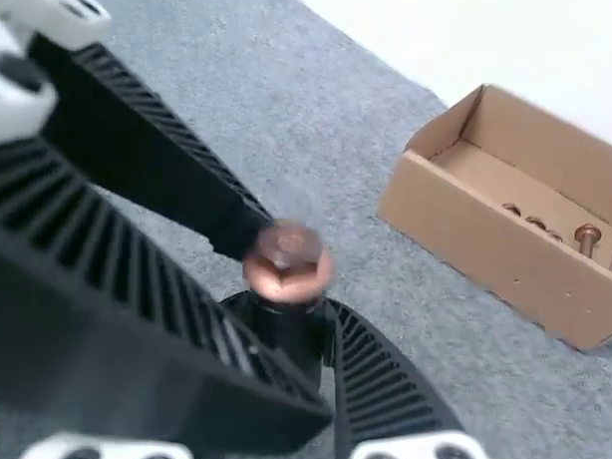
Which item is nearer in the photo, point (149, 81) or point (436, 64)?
point (149, 81)

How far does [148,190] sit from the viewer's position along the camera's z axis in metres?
0.104

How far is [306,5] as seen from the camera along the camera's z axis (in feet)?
2.099

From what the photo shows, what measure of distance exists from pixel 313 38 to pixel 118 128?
528 millimetres

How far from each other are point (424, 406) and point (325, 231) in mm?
267

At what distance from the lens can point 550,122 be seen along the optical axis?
1.393ft

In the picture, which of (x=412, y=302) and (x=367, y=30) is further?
(x=367, y=30)

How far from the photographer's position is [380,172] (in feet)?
1.364

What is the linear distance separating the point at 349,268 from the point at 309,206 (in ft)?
0.218

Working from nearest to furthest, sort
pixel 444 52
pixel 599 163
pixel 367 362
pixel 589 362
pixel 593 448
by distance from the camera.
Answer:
pixel 367 362
pixel 593 448
pixel 589 362
pixel 599 163
pixel 444 52

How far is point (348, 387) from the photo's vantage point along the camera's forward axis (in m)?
0.094

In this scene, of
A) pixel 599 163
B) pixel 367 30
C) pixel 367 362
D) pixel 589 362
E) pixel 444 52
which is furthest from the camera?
pixel 367 30

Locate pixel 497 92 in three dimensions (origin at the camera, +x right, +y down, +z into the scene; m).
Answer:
(0.189, -0.135, 0.439)

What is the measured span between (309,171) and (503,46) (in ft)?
0.827

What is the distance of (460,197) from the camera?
0.316 metres

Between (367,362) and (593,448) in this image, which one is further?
(593,448)

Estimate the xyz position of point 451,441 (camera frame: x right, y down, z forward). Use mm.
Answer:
(24, 36, 76)

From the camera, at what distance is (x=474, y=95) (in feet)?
1.437

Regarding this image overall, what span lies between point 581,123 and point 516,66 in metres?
0.086

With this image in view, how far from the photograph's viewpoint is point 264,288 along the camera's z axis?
0.339 feet

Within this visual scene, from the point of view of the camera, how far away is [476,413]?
27.5 cm

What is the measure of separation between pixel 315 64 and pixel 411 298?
324 millimetres

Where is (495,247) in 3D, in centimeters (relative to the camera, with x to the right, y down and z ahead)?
(13.6, 1.3, 32.0)
